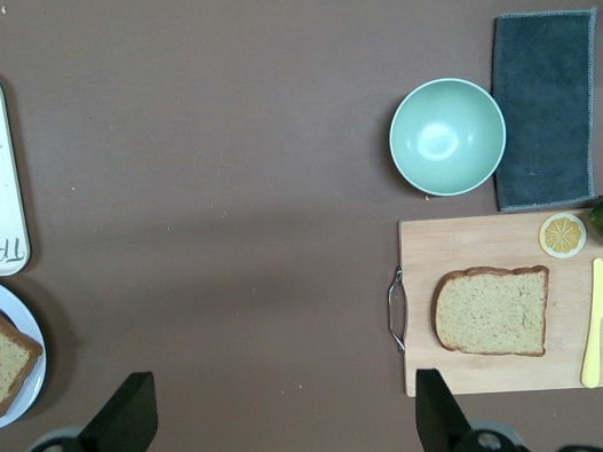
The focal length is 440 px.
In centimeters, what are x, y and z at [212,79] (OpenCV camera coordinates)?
(-11.2, -18.3, 55.3)

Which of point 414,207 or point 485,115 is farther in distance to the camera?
point 414,207

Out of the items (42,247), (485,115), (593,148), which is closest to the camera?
(485,115)

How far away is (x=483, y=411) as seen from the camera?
1.955 ft

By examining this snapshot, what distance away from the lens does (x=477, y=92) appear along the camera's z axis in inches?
19.43

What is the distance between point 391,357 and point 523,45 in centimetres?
43.1

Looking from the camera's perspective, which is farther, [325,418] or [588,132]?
[325,418]

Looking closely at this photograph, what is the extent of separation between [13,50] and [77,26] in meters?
0.09

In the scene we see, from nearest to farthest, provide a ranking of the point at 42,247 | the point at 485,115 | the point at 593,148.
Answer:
1. the point at 485,115
2. the point at 593,148
3. the point at 42,247

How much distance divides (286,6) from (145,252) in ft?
1.18

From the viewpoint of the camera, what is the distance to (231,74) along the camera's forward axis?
550 millimetres

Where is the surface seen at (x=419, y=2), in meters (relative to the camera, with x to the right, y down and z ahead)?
(0.144, -0.272, 0.526)

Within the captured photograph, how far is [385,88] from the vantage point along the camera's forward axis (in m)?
0.54

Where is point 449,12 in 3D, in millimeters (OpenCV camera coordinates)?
(180, -262, 526)

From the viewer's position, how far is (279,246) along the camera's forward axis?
580 millimetres

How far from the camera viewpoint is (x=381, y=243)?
574 millimetres

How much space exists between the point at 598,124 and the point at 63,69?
26.71 inches

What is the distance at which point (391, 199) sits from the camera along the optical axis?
0.56 meters

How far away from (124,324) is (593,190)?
0.64m

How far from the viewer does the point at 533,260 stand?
557 mm

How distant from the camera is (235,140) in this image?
1.845 ft

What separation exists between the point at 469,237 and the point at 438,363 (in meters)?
0.17

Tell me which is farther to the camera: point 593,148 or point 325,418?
point 325,418
